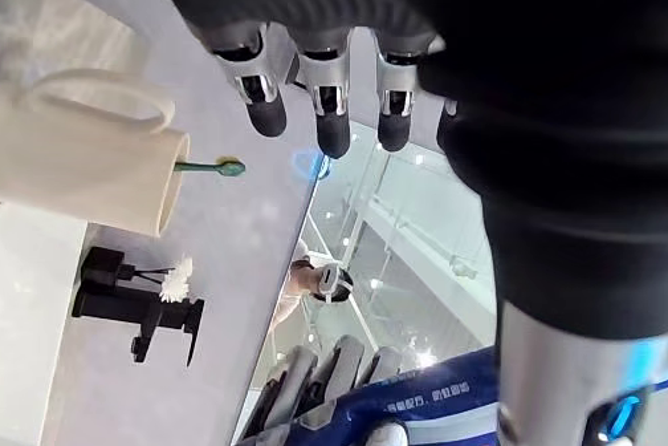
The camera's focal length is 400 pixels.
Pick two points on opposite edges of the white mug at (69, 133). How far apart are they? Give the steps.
Real size ≈ 9.3 cm
Edges: (52, 210), (85, 69)
Apparent size = sqrt((85 - 52)^2 + (210 - 69)^2) = 145 px
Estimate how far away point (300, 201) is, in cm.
72.2
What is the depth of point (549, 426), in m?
0.119
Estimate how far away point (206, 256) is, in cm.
69.4
